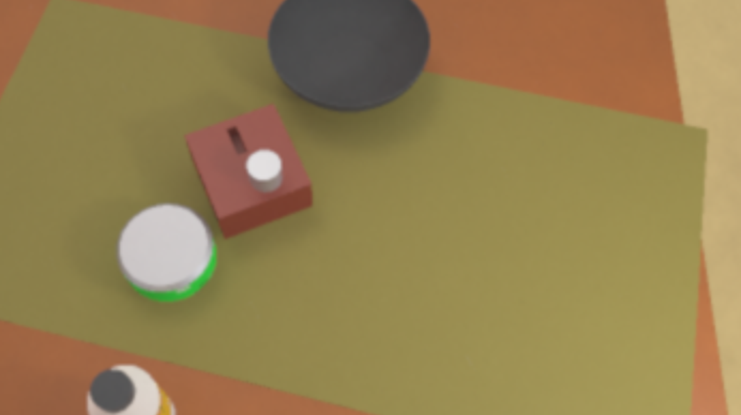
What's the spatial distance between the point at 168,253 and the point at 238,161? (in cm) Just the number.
10.5
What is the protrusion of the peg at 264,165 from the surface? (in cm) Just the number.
2.3
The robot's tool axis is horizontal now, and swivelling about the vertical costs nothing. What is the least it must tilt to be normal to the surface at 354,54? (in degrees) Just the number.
90
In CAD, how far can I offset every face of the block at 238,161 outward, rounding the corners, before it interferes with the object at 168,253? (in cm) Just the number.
1.0
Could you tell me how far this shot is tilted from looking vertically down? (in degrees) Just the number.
27
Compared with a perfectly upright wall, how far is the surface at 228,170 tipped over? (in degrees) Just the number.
90
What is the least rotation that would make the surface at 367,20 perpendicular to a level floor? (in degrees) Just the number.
54
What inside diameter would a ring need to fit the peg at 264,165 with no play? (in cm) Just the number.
2.9
